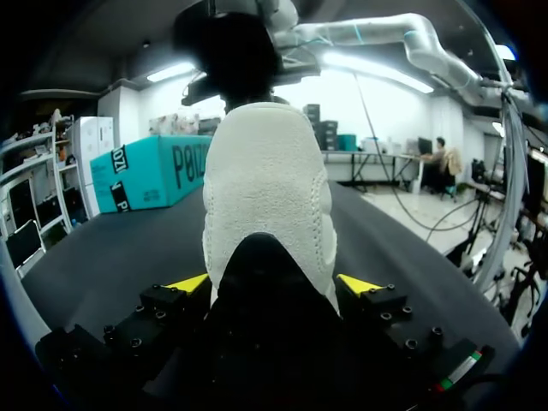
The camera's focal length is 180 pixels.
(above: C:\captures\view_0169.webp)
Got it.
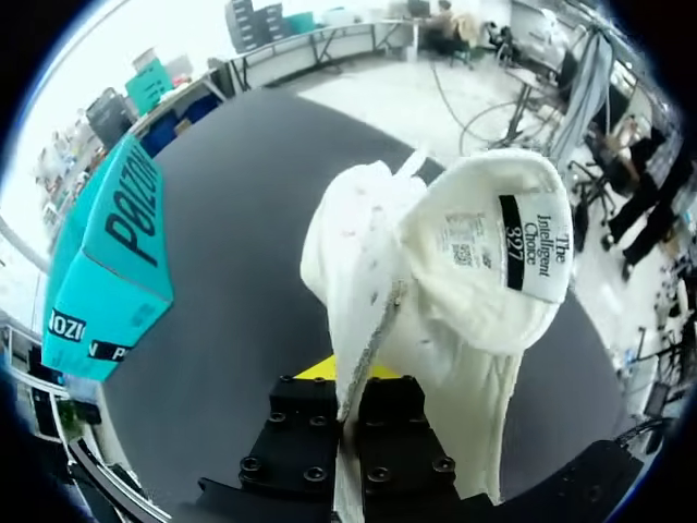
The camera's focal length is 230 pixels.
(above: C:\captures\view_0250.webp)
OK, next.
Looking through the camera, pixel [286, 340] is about 21.1cm away.
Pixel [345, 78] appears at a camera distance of 206.1cm.
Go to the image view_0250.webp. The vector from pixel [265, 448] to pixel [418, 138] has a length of 179.8cm.
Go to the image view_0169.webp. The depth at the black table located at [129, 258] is 16.7cm.
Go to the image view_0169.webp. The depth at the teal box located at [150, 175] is 31.6cm.
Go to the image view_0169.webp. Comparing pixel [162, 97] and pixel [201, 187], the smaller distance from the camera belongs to pixel [201, 187].
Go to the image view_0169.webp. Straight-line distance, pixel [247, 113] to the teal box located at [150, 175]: 34.4cm.
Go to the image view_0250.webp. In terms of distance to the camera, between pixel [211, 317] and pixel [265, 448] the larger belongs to pixel [211, 317].
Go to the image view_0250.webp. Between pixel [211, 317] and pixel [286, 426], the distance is 21.7cm.
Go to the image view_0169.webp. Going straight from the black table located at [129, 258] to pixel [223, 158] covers 19.8cm.
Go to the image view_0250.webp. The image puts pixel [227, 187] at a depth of 31.7cm.
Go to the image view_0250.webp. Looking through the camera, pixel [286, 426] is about 6.2cm away.
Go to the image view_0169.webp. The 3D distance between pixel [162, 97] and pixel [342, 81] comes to 341.5cm.
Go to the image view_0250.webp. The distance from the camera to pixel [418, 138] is 144.8cm.
